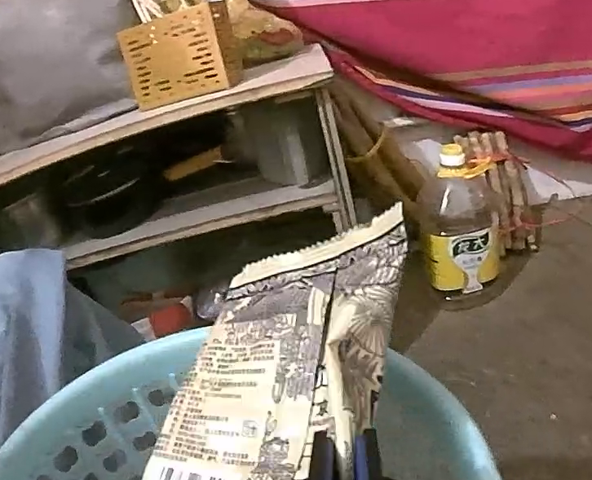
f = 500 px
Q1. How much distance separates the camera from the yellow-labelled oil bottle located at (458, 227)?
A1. about 36.7 inches

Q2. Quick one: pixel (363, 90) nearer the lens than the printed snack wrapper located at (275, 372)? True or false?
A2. false

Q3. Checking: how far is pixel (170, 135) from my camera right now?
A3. about 34.5 inches

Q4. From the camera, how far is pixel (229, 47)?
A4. about 26.8 inches

